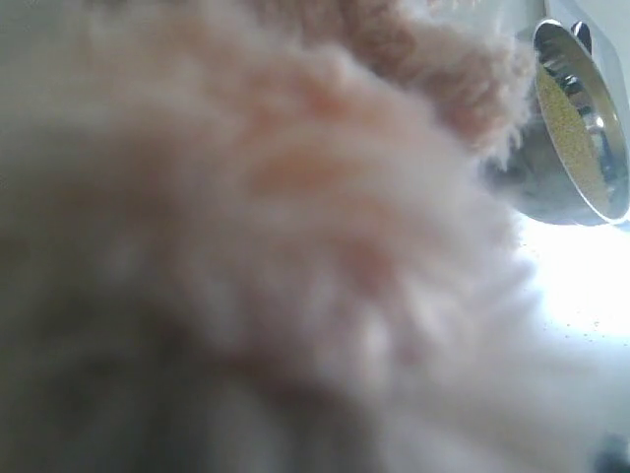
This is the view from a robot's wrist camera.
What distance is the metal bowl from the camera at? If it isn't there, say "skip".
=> 37.7 centimetres
